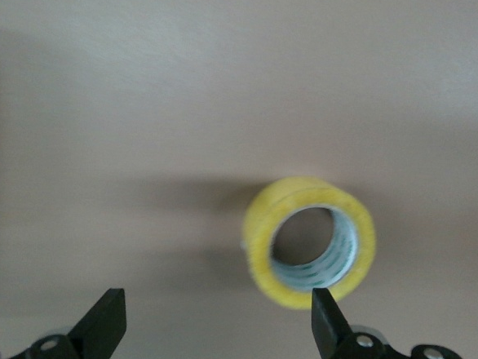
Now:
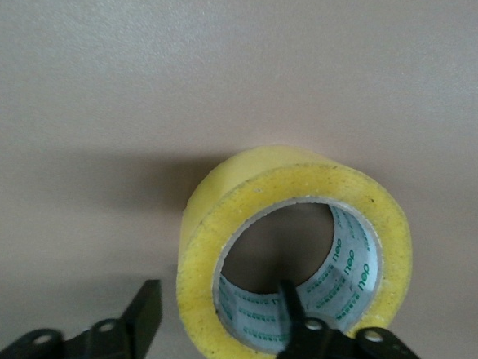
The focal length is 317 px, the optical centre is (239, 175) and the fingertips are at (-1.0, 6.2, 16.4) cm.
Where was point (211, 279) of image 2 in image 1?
[267, 249]
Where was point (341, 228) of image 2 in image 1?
[336, 222]
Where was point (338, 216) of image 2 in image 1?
[333, 215]
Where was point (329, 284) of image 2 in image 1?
[332, 256]
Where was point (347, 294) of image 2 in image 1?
[341, 260]
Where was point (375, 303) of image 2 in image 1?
[357, 263]
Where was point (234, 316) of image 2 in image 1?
[280, 267]
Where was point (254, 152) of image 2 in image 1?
[283, 180]
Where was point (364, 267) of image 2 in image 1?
[349, 243]
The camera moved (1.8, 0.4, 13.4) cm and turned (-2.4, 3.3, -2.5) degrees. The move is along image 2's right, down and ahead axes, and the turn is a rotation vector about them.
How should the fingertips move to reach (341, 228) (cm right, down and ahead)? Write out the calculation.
Same point in image 1: (336, 222)
Lens distortion: small, but the parallax is too slight for a reliable depth
Depth by eye: about 17.4 cm
Right of the camera = (x - centre x) * depth / focal length = (341 - 239) * 17.4 / 317 = 5.6 cm
Down from the camera = (y - centre y) * depth / focal length = (228 - 175) * 17.4 / 317 = 2.9 cm
Offset = (right, down, depth) - fingertips = (5.6, 2.9, 17.4) - (-1.0, 6.2, 16.4) = (6.6, -3.3, 1.0) cm
Is that point where the fingertips would close? no
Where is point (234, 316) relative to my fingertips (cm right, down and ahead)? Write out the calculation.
Same point in image 1: (280, 267)
Lens distortion: small
Corrected for the turn = (280, 267) rotated by (2.4, -3.3, 2.5) degrees = (258, 254)
Parallax in y = 254 - 316 = -62 px
Pixels from centre = 254 - 175 = 79 px
Depth = (focal length * move down - pixels from centre * move ahead) / parallax = (317 * 0.4 - 79 * 13.4) / (-62) = (126.8 - 1058.6) / (-62) = -931.8 / (-62) = 15.0 cm
Right of the camera = (x - centre x) * depth / focal length = (234 - 239) * 15.0 / 317 = -0.2 cm
Down from the camera = (y - centre y) * depth / focal length = (316 - 175) * 15.0 / 317 = 6.7 cm
Offset = (right, down, depth) - fingertips = (-0.2, 6.7, 15.0) - (-1.0, 6.2, 16.4) = (0.8, 0.5, -1.4) cm
Is that point where the fingertips would close? yes
